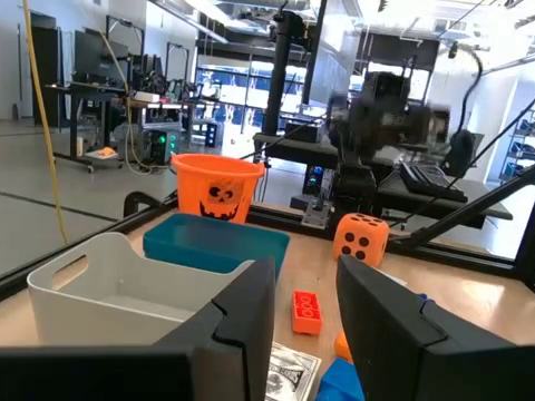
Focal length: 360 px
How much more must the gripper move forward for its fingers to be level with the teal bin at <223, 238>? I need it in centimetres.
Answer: 39.8
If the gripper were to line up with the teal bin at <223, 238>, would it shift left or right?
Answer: left
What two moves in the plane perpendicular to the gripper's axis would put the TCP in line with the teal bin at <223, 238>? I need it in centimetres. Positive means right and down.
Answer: -8.1, 18.0
